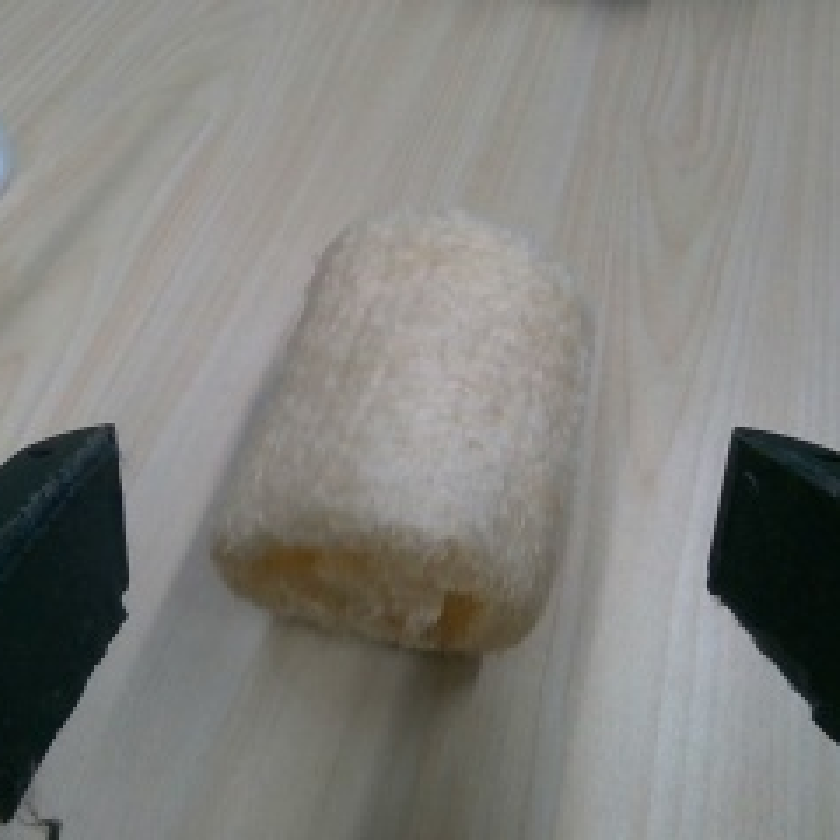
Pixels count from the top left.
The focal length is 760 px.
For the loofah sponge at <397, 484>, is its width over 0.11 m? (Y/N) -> N
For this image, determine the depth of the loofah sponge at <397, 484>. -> 11.6 cm
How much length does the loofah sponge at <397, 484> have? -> 8.4 cm
